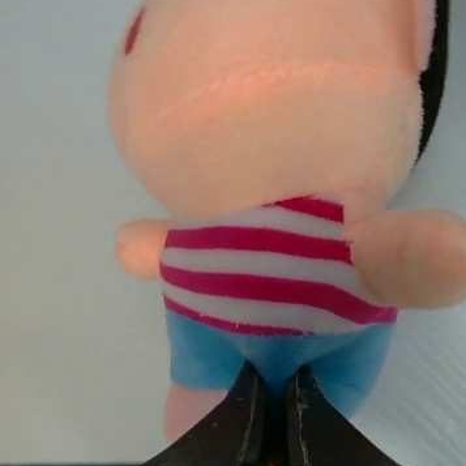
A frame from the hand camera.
For a 0.06 m opening, is the striped shirt at (264, 270) narrow enough?
Yes
Looking at this photo, what's the depth of the striped shirt at (264, 270)?
Relative to the camera, the striped shirt at (264, 270) sits at a depth of 0.123 m.
